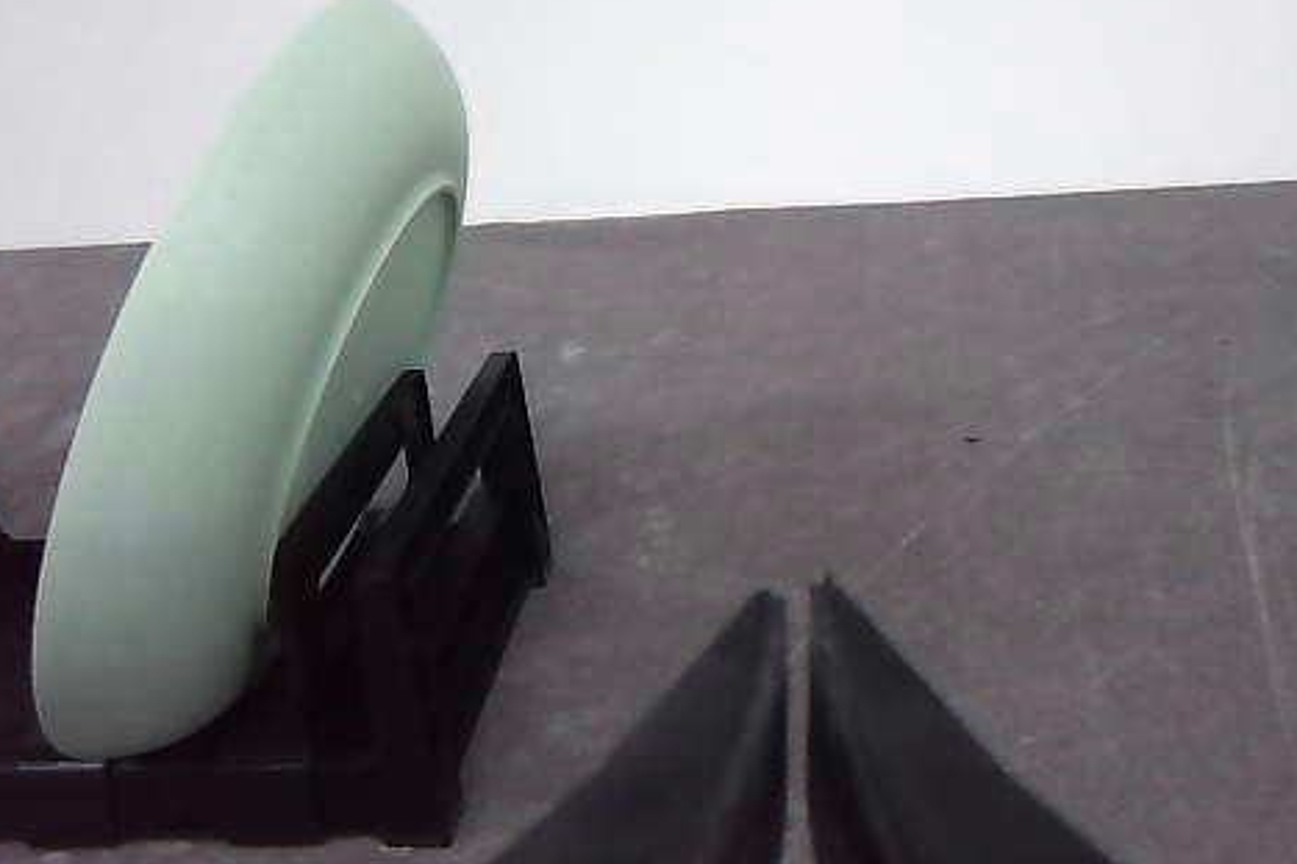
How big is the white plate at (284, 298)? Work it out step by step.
True size ≈ 17.4 cm
Edges: (47, 738), (430, 42)
Apparent size = sqrt((430 - 47)^2 + (738 - 42)^2) = 794 px
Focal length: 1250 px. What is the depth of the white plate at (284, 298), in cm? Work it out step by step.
Depth = focal length * true size / apparent size = 1250 * 17.4 / 794 = 27.4 cm
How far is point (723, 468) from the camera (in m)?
0.466
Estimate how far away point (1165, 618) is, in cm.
37.1
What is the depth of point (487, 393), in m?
0.360
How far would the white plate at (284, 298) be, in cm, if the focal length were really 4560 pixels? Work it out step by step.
Depth = focal length * true size / apparent size = 4560 * 17.4 / 794 = 99.9 cm
